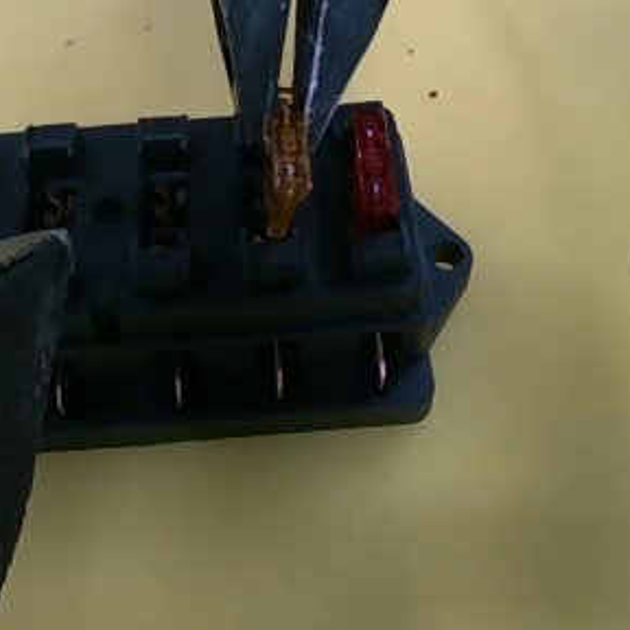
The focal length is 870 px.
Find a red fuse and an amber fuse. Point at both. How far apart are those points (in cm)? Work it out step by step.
Red fuse: pixel (370, 171), depth ≈ 12.0 cm
Amber fuse: pixel (283, 178), depth ≈ 11.1 cm
Gap in the image plane ≈ 1.2 cm
Depth gap = 12.0 - 11.1 = 0.9 cm
Straight-line distance = √(gap in the image plane² + depth gap²) = √(1.2² + 0.9²) = 1.5 cm
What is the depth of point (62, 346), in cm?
11.5
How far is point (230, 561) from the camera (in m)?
0.120
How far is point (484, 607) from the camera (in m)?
0.114
